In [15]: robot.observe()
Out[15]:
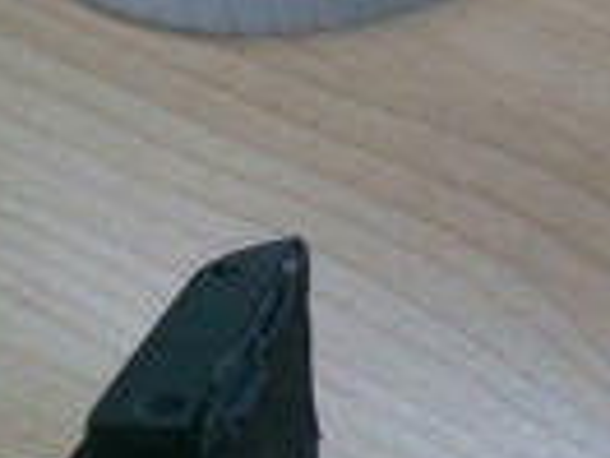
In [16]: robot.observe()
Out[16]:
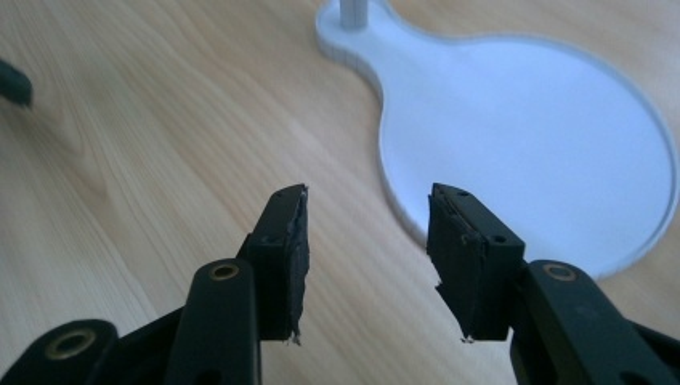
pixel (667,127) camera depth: 221 millimeters.
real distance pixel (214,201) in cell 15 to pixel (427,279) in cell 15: 51 millimeters.
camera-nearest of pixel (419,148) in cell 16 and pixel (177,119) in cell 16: Pixel (419,148) in cell 16.
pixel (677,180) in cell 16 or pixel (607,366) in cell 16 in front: Pixel (607,366) in cell 16.
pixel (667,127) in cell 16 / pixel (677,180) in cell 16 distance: 48 millimeters.
